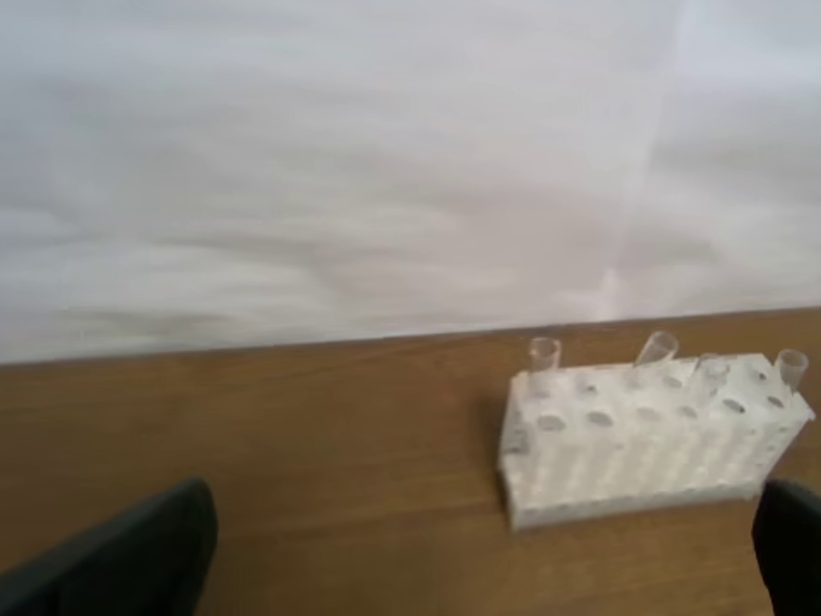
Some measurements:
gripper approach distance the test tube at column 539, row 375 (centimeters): 21.8
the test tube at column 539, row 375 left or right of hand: right
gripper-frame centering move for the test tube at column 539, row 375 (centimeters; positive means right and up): [2.9, -11.4]
